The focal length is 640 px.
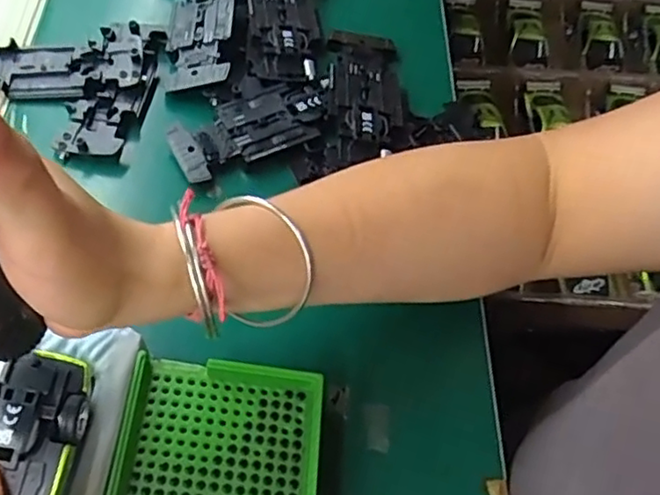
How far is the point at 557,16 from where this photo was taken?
2.831 feet

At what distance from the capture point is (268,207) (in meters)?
0.264

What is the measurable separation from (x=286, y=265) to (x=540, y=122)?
564mm

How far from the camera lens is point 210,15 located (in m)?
0.442

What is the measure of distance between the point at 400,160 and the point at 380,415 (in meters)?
0.129

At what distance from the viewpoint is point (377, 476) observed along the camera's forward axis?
1.042ft

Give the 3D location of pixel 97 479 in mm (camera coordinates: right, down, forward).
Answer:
(-103, 103, 272)

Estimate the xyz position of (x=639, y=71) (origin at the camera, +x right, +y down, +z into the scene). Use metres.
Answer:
(0.343, -0.197, 0.782)

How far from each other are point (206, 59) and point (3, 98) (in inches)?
5.35

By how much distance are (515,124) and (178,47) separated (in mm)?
430

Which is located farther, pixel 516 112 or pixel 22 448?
pixel 516 112

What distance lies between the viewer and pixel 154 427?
29.7cm

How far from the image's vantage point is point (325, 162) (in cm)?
40.2

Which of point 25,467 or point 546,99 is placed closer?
point 25,467

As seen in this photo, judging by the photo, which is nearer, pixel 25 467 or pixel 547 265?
pixel 25 467

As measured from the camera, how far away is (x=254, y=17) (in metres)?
0.454

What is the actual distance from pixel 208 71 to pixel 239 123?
45 mm

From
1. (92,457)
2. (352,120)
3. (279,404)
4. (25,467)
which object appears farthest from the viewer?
(352,120)

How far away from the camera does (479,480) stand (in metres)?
0.324

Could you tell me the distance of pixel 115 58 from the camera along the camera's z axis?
422mm

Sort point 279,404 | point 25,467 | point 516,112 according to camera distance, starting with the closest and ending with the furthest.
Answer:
point 25,467 < point 279,404 < point 516,112

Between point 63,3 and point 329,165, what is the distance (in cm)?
58.9

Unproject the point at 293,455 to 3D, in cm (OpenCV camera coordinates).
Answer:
(-1.7, 9.8, 30.0)
